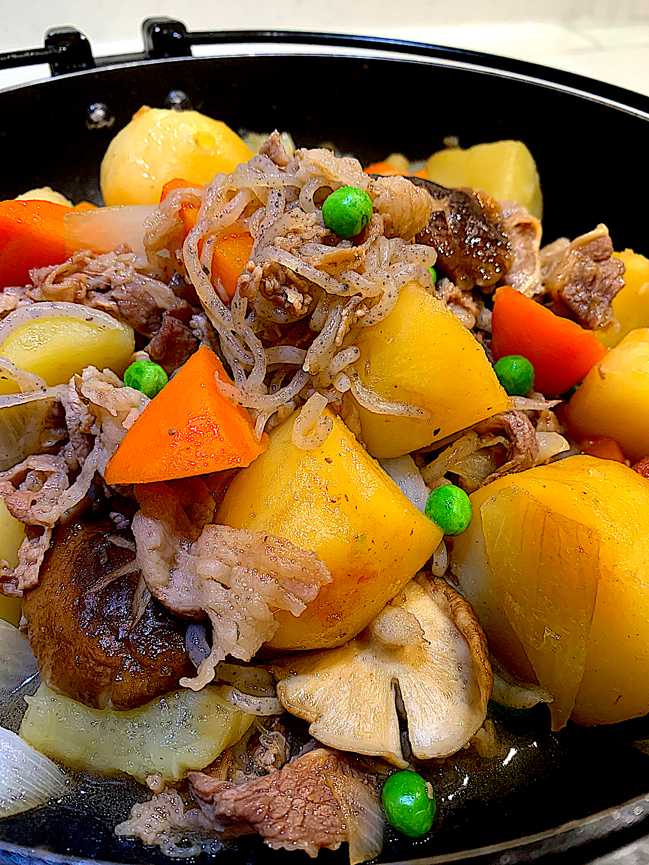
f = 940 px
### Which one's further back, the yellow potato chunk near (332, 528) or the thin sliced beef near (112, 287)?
Between the thin sliced beef near (112, 287) and the yellow potato chunk near (332, 528), the one that lies farther from the camera is the thin sliced beef.

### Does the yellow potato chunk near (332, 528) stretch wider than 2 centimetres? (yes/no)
Yes

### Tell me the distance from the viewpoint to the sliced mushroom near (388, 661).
The depth of the sliced mushroom near (388, 661) is 19.2 centimetres.

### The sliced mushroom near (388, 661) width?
Width-wise, the sliced mushroom near (388, 661) comes in at 4.0 centimetres.

